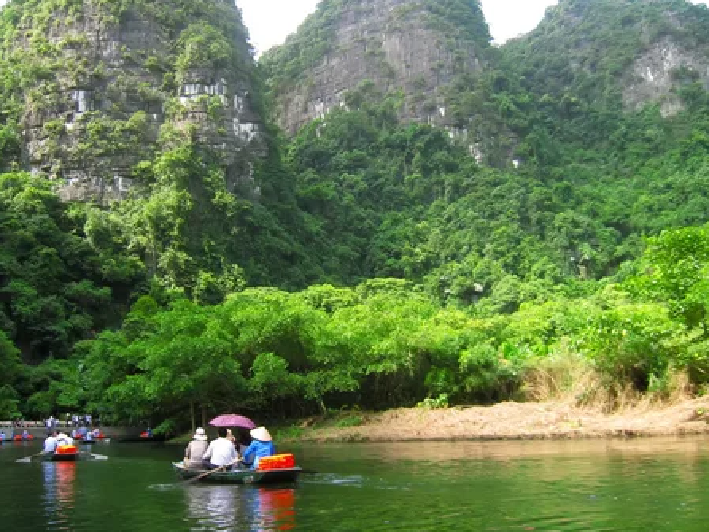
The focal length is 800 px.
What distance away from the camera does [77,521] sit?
478 inches

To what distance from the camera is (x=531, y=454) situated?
2021cm

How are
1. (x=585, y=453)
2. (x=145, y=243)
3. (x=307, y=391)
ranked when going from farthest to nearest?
(x=145, y=243), (x=307, y=391), (x=585, y=453)

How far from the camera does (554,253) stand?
77.2m

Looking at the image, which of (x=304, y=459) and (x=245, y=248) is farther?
(x=245, y=248)

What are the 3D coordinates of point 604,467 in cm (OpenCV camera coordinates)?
(506, 407, 1617)

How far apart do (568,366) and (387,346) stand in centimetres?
734

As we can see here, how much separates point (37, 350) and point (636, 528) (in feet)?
179

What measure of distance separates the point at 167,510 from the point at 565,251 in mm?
68710

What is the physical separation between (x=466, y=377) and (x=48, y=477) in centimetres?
1811

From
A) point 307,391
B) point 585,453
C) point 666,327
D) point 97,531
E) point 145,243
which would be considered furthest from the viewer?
point 145,243

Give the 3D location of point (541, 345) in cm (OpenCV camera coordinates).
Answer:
(852, 362, 3632)

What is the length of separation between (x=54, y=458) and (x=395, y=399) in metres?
15.6

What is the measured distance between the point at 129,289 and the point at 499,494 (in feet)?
190

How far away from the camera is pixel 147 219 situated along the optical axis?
2716 inches

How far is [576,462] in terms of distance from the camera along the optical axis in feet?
57.4

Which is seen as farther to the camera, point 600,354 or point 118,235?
point 118,235

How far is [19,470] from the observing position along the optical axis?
22.2m

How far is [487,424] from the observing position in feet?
94.5

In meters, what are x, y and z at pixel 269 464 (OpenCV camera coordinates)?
(-1.62, 3.78, 15.30)

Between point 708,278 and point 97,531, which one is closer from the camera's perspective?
point 97,531

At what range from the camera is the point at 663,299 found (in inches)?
989

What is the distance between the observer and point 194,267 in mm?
68655
